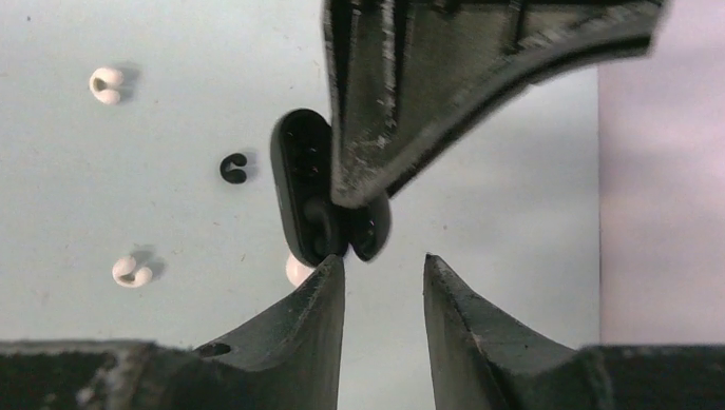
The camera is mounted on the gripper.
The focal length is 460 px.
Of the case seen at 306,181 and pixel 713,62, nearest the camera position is the case seen at 306,181.
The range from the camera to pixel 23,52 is 346 millimeters.
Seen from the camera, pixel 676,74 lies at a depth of 509 millimeters.
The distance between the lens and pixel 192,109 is 391 millimeters.
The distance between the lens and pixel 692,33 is 494 millimeters.
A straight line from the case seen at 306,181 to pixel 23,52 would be 294 millimeters long.
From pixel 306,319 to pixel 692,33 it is 600 millimeters.
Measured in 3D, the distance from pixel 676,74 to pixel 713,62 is 39 millimeters.
